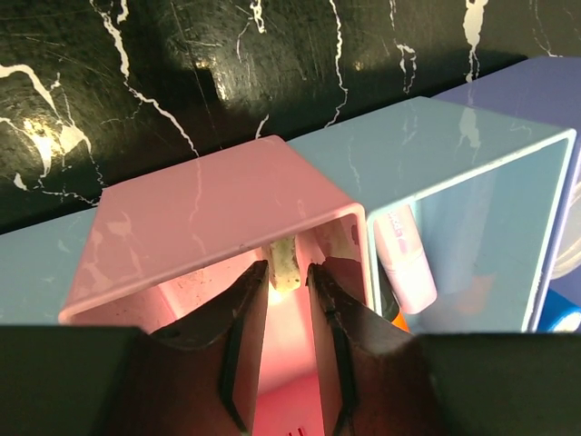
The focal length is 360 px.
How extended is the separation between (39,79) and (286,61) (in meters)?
0.085

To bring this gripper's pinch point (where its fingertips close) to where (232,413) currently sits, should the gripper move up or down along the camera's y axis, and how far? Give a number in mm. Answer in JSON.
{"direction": "down", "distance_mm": 21}

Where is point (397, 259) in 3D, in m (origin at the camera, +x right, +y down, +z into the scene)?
(0.055, 0.020, 0.184)

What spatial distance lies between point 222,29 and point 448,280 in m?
0.172

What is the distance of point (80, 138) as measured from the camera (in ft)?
0.409

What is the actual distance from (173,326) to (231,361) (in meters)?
0.017

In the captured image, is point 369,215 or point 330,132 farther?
point 330,132

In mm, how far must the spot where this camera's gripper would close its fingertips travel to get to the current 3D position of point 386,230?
57

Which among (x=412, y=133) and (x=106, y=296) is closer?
(x=106, y=296)

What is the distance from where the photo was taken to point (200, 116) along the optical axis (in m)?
0.136

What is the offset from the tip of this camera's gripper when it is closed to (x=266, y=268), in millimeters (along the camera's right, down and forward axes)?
(-8, -1, -13)

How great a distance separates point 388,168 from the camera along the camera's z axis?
11.2 cm

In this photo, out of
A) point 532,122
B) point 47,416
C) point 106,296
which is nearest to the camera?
point 47,416

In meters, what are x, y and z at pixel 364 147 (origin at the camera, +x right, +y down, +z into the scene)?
(0.026, -0.027, 0.129)

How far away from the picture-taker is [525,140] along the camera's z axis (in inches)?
4.29

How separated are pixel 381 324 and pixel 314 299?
0.171 feet

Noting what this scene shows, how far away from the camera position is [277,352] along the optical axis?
20.9 cm

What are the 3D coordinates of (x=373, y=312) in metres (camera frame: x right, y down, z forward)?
(0.021, 0.023, 0.090)

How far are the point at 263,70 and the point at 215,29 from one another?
0.073 feet

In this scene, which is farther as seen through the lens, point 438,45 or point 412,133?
point 438,45

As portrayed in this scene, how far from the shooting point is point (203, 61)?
0.127 metres

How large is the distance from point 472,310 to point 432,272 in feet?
0.101

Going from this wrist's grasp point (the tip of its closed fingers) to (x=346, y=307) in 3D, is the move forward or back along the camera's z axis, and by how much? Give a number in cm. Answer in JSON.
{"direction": "back", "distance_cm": 5.6}

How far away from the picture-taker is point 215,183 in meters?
0.114

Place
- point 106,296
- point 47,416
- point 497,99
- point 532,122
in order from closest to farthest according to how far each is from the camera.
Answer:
point 47,416 < point 106,296 < point 532,122 < point 497,99

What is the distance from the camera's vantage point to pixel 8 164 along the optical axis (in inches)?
4.74

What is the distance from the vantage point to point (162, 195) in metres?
0.114
